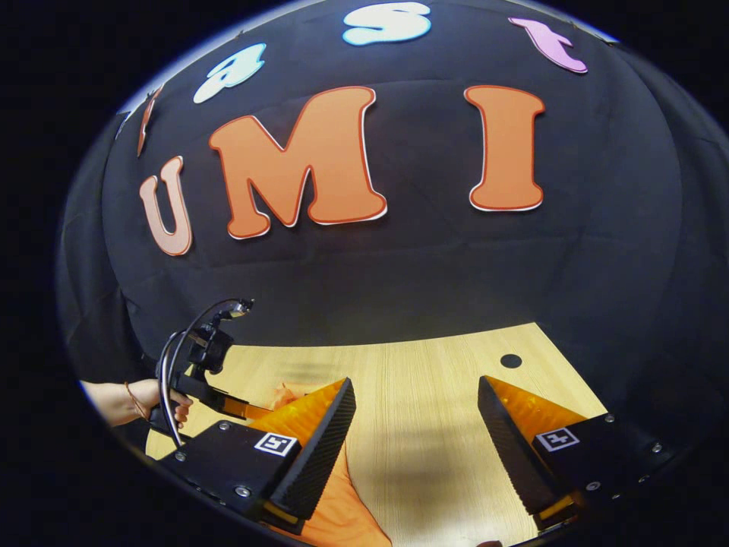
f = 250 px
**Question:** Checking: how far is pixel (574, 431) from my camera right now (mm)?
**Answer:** 46 mm

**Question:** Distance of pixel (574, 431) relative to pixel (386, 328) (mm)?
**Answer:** 550 mm

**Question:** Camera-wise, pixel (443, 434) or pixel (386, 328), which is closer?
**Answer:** pixel (443, 434)

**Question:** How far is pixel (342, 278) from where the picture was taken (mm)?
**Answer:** 513 mm

